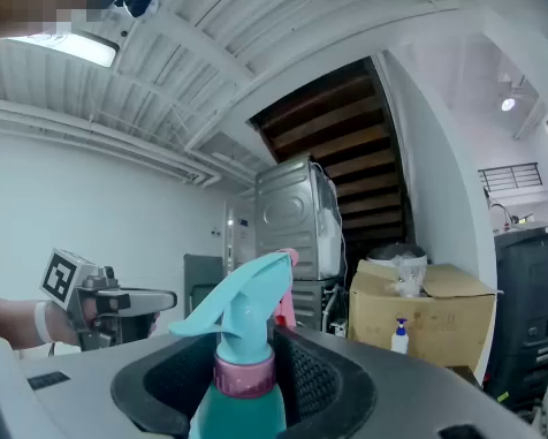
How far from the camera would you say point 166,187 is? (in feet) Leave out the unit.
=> 7.0
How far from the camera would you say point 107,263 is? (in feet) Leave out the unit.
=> 4.4
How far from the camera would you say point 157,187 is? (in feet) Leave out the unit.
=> 6.6
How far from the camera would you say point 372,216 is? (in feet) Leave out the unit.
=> 7.5
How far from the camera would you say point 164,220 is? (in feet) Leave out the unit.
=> 6.6
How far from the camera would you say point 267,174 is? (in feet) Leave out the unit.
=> 4.4
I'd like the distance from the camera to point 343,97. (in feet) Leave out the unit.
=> 4.7
